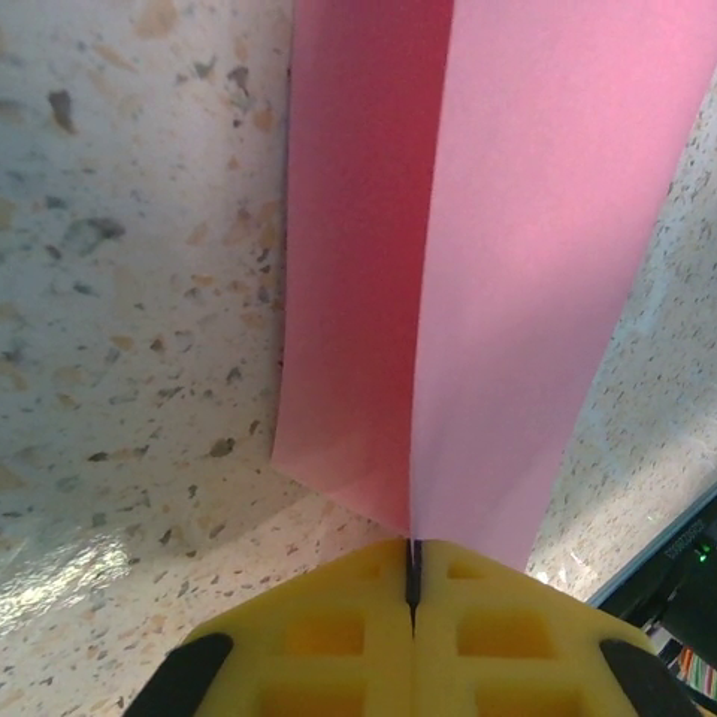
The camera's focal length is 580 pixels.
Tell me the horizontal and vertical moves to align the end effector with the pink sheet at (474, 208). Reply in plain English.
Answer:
Lining up the fingers on the pink sheet at (474, 208) means moving them 7 mm right and 57 mm up.
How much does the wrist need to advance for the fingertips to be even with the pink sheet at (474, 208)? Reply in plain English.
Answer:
Moving straight along its axis, the tool tip reaches the level of the pink sheet at (474, 208) after 5 mm.
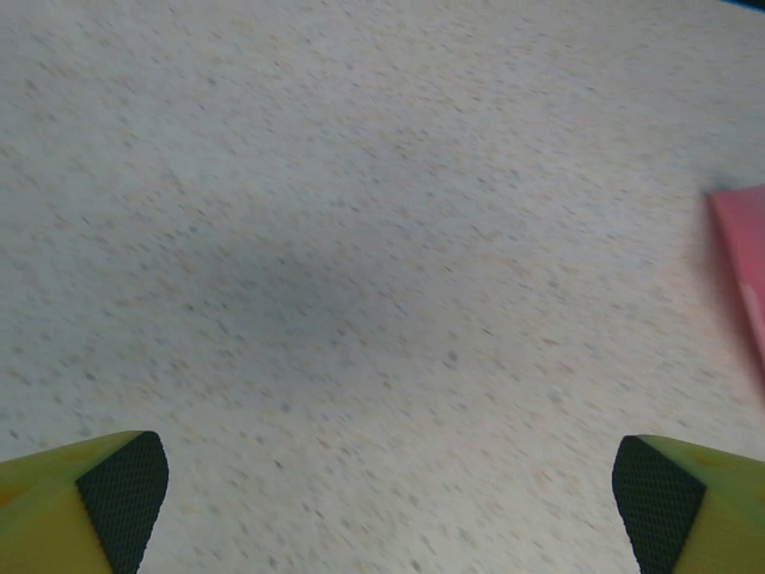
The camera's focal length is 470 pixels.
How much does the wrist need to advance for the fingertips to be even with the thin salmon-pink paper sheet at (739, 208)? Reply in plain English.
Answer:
Moving straight along its axis, the tool tip reaches the level of the thin salmon-pink paper sheet after 255 mm.
